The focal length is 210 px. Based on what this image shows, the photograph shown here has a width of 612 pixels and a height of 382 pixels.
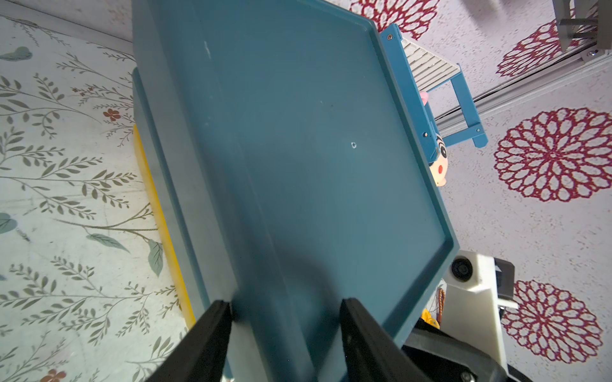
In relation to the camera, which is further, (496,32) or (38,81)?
(496,32)

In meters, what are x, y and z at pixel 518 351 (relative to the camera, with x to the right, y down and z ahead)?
(0.610, 0.406, 0.571)

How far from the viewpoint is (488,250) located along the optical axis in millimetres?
630

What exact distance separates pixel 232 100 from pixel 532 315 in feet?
2.856

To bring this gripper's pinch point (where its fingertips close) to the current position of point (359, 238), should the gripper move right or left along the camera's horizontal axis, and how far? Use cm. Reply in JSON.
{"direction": "right", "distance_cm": 3.7}

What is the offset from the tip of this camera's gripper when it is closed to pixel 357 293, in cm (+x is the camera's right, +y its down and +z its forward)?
(3.3, -0.2, 1.1)

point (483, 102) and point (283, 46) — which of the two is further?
point (483, 102)

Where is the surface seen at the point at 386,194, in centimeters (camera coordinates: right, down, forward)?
(6.4, 0.3, 14.4)

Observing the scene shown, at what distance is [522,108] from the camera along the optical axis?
1.910ft

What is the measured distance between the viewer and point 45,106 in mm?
221

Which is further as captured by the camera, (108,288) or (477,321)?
(108,288)

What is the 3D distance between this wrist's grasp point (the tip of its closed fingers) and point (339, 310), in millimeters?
22

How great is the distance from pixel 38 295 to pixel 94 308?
0.043 meters

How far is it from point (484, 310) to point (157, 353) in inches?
12.40

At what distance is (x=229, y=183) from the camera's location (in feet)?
0.252

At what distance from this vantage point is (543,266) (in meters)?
0.545

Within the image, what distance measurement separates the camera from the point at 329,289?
0.318 feet

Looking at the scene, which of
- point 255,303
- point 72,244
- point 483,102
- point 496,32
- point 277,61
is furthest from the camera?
point 483,102

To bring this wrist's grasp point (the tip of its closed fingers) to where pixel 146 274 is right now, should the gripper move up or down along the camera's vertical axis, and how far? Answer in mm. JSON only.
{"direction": "down", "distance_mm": 38}

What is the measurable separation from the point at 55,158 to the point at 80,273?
4.40 inches

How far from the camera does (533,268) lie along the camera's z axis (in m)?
0.558

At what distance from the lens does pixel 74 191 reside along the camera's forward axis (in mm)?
219

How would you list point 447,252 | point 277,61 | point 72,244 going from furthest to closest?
point 72,244, point 447,252, point 277,61

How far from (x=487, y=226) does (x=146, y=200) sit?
848 mm

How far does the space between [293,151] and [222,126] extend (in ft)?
0.121

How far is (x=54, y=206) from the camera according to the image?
208mm

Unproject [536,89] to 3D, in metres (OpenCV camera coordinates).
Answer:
(0.632, -0.241, 0.550)
